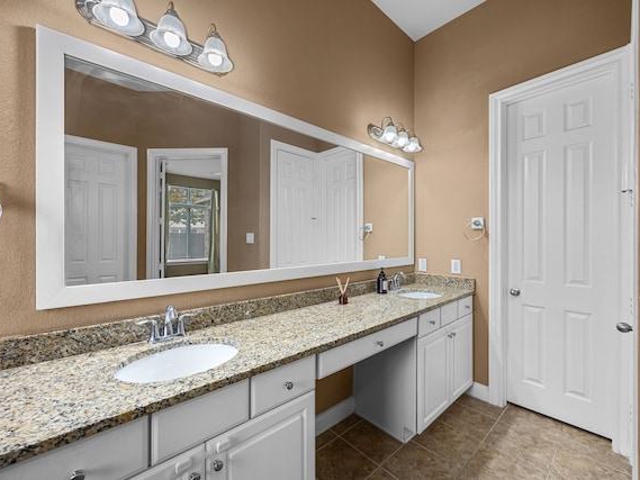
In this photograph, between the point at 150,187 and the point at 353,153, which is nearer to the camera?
the point at 150,187

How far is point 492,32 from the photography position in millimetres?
2293

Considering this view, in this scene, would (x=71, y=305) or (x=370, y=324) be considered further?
(x=370, y=324)

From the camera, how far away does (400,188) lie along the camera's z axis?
259 cm

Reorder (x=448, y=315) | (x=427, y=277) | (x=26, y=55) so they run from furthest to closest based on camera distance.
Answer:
(x=427, y=277)
(x=448, y=315)
(x=26, y=55)

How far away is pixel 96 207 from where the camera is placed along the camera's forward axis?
115 centimetres

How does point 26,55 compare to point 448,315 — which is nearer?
point 26,55

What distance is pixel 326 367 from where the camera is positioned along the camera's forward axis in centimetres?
122

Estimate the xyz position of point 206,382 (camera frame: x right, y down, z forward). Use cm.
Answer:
(-32, 41, 85)

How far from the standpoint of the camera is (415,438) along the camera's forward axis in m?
1.88

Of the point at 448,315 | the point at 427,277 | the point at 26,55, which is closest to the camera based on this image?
the point at 26,55

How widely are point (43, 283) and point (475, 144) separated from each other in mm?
2695

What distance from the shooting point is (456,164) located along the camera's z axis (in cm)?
246

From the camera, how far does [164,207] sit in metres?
1.32

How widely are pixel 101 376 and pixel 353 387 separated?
167 centimetres

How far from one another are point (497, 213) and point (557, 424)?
1483 millimetres

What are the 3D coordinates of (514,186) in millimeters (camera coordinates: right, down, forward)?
(1444, -401, 2231)

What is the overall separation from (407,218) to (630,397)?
1.73 metres

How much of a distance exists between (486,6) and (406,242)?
1.92 m

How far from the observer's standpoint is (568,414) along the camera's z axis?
201cm

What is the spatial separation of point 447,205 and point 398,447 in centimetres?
180

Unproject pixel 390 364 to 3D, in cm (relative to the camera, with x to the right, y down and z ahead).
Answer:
(44, 78, 188)

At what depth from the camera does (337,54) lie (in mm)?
2075
